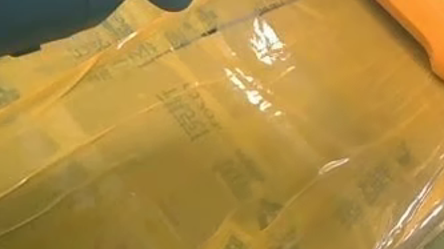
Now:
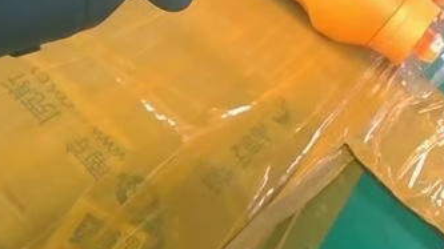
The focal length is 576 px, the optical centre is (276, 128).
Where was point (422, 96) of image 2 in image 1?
out of view
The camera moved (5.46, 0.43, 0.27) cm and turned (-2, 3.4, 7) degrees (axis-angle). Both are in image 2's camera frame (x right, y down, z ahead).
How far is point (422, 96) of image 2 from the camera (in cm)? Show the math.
Same point in image 1: out of view, so can't triangulate
Estimated depth ≈ 45.0 cm
